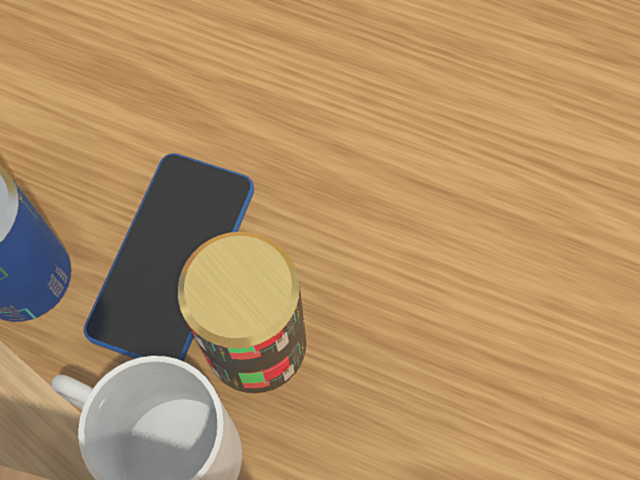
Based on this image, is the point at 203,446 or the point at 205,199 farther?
the point at 205,199

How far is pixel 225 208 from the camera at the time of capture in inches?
25.51

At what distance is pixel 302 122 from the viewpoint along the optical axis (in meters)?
0.680

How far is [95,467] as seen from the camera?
0.495 meters

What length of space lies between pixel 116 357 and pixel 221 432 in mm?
150

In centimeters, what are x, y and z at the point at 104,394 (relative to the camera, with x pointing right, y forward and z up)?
(-11.8, 51.6, -8.4)

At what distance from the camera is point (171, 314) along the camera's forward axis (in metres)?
0.621

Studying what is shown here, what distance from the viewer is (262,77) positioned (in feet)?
2.279

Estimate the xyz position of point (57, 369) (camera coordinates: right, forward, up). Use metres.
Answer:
(-0.172, 0.617, -0.085)

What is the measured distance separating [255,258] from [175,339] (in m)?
0.130

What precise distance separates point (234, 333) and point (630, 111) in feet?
1.159

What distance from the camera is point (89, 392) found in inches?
20.42

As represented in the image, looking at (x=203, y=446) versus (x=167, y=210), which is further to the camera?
(x=167, y=210)

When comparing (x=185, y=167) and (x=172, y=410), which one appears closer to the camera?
(x=172, y=410)

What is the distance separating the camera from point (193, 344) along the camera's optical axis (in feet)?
2.040

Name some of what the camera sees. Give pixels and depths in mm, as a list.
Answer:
- can (245, 310): 502 mm
- mug (153, 423): 597 mm

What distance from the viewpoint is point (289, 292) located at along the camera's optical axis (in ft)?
1.658

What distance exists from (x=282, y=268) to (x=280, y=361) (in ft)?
0.232
